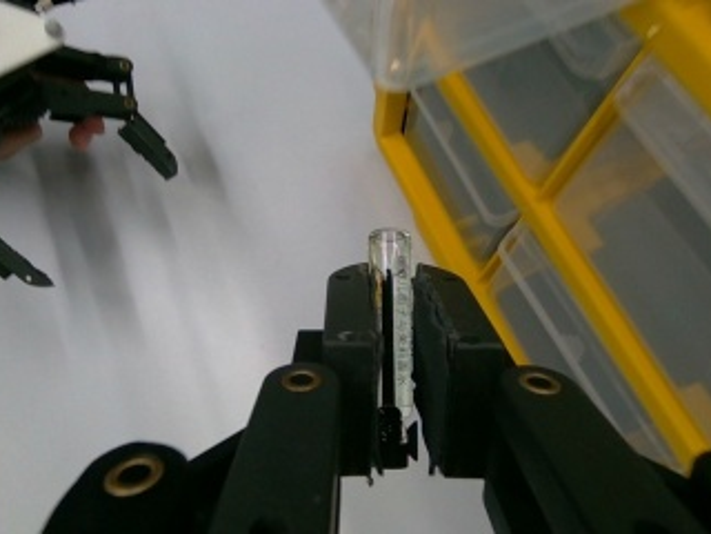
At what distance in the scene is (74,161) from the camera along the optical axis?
35.0 centimetres

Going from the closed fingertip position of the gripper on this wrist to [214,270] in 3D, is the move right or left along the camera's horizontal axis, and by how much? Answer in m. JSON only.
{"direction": "left", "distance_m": 0.101}

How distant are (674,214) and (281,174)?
258 mm

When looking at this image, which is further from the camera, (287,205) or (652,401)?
(287,205)

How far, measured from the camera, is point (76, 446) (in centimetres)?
27.8

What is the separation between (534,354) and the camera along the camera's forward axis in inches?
10.91

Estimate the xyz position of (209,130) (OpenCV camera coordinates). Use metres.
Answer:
(-0.112, -0.105, 0.367)

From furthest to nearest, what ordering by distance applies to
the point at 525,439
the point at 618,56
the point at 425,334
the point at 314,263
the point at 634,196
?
the point at 314,263, the point at 634,196, the point at 618,56, the point at 425,334, the point at 525,439

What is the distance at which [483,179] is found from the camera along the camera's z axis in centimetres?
24.4

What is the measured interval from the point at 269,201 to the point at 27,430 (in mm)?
208

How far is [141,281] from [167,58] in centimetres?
19.6

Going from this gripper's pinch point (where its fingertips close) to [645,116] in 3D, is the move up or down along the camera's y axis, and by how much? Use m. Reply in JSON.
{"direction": "up", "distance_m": 0.053}

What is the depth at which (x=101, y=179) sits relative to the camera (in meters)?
0.346

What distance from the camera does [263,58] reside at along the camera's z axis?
396 millimetres

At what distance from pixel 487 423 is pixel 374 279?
0.112 ft

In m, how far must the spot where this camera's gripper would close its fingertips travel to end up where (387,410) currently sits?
0.030

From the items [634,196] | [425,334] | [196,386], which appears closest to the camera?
[425,334]

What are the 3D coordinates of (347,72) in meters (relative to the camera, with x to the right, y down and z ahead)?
(-0.007, -0.159, 0.393)

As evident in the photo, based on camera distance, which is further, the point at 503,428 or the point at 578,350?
the point at 578,350

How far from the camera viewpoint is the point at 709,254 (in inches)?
5.93

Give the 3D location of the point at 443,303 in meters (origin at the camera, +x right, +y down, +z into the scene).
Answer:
(0.016, 0.007, 0.087)

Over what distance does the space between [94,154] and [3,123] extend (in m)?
0.106

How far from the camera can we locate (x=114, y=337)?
0.304 metres

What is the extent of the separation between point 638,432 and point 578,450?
173mm

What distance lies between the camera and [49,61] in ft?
0.838

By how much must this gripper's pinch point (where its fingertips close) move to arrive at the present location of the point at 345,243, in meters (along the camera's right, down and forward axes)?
(-0.013, -0.025, 0.222)

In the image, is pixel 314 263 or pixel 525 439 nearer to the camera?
pixel 525 439
